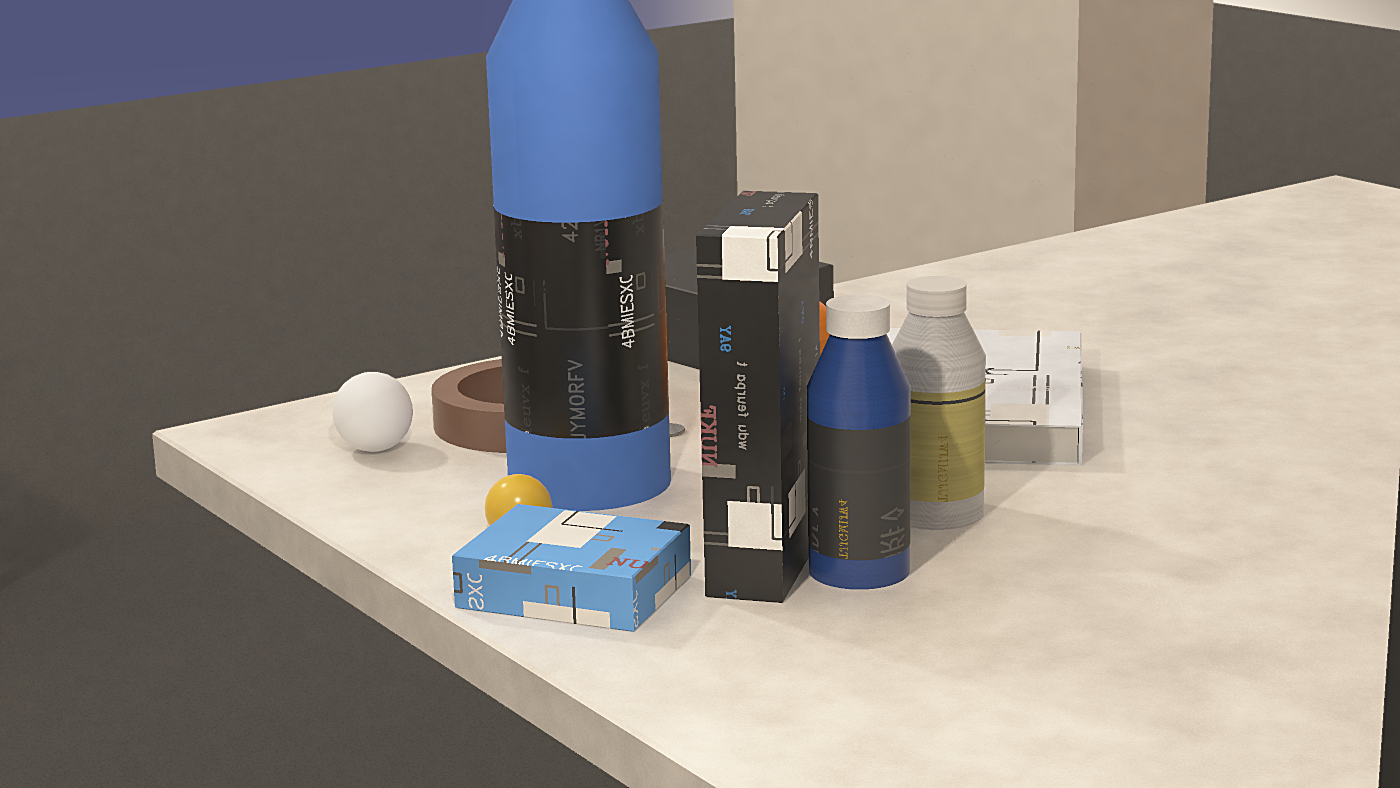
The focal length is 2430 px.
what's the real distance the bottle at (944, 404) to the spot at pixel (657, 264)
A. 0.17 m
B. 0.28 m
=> A
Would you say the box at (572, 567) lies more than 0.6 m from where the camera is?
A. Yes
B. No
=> A
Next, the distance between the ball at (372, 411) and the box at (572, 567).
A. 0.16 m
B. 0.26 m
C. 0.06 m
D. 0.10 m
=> B
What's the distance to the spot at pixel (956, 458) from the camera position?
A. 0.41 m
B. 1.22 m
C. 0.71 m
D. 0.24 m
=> B
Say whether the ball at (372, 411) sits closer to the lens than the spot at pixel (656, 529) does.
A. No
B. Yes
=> A
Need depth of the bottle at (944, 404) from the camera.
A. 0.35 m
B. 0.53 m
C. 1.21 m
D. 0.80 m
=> C
